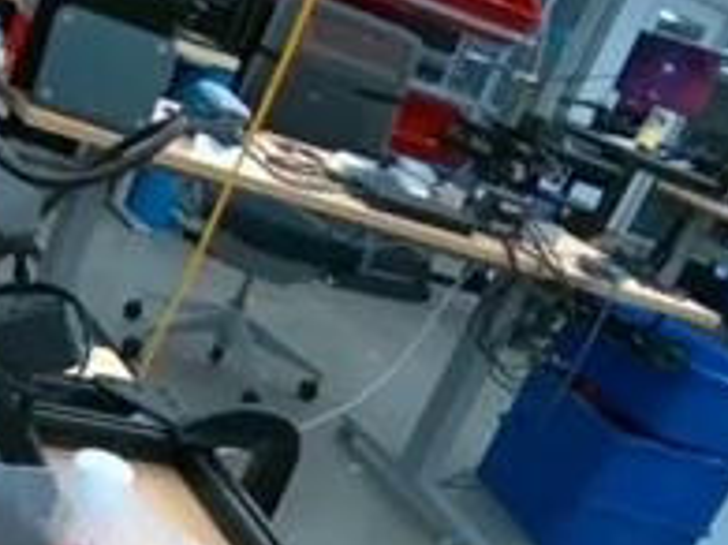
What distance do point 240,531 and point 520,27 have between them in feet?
16.137

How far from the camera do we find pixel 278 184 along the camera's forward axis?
2504 millimetres

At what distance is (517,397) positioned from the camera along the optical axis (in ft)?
11.845

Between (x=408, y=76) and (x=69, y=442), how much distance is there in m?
3.184

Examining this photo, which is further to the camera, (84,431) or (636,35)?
(636,35)

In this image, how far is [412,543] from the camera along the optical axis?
10.027ft

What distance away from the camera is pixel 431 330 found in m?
4.427

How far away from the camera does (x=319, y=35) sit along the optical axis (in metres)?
3.701

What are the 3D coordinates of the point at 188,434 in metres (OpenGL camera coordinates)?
(-0.110, -0.102, -0.762)

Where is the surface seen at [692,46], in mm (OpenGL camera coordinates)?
(1366, 961, -6000)

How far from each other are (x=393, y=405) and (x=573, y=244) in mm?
905

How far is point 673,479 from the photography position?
11.147ft

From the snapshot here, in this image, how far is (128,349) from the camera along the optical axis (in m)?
3.318

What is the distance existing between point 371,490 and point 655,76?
3316 mm

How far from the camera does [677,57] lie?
6.000 meters

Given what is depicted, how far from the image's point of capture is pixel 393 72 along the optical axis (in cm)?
379.6

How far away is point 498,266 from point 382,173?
0.436 meters

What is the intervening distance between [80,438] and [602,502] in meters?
2.794

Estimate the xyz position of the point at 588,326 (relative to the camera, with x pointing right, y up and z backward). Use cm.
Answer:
(56.3, -15.5, -345.5)
